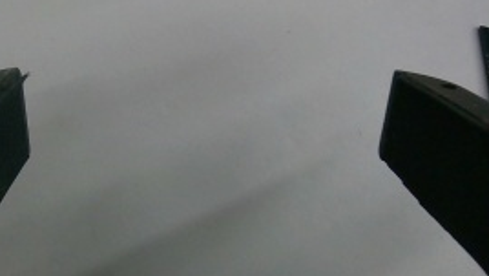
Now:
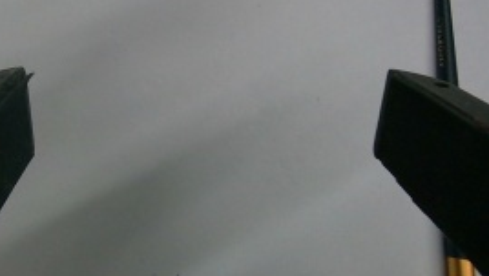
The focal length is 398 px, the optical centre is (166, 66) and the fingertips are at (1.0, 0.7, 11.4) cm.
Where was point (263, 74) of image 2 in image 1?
[295, 101]
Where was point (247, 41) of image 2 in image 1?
[276, 66]
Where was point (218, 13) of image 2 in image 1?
[243, 37]
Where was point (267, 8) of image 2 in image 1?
[297, 34]
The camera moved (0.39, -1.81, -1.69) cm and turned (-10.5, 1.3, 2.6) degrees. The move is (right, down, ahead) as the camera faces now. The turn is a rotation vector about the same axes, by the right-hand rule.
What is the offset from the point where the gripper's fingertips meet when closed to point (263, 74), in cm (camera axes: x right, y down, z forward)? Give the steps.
In image 1: (295, 101)
Lens distortion: small
Corrected for the turn = (295, 101) rotated by (10.5, -1.3, -2.6) degrees = (285, 22)
Parallax in y = 22 - 74 = -52 px
Pixels from centre = 22 - 66 = -44 px
Depth = (focal length * move down - pixels from centre * move ahead) / parallax = (398 * (-1.81) - (-44) * (-1.69)) / (-52) = (-720.38 - 74.36) / (-52) = -794.74 / (-52) = 15.3 cm
Right of the camera = (x - centre x) * depth / focal length = (263 - 166) * 15.3 / 398 = 3.7 cm
Down from the camera = (y - centre y) * depth / focal length = (74 - 66) * 15.3 / 398 = 0.3 cm
From the fingertips = (right, down, depth) - fingertips = (3.7, 0.3, 15.3) - (1.0, 0.7, 11.4) = (2.7, -0.4, 3.9) cm
Would closing now pinch that exact spot? no
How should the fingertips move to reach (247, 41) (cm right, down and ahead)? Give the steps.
In image 1: (276, 66)
Lens distortion: small
Corrected for the turn = (276, 66) rotated by (10.5, -1.3, -2.6) degrees = (266, -12)
Parallax in y = -12 - 41 = -53 px
Pixels from centre = -12 - 66 = -78 px
Depth = (focal length * move down - pixels from centre * move ahead) / parallax = (398 * (-1.81) - (-78) * (-1.69)) / (-53) = (-720.38 - 131.82) / (-53) = -852.2 / (-53) = 16.1 cm
Right of the camera = (x - centre x) * depth / focal length = (247 - 166) * 16.1 / 398 = 3.3 cm
Down from the camera = (y - centre y) * depth / focal length = (41 - 66) * 16.1 / 398 = -1.0 cm
From the fingertips = (right, down, depth) - fingertips = (3.3, -1.0, 16.1) - (1.0, 0.7, 11.4) = (2.3, -1.7, 4.7) cm
Would closing now pinch that exact spot? no
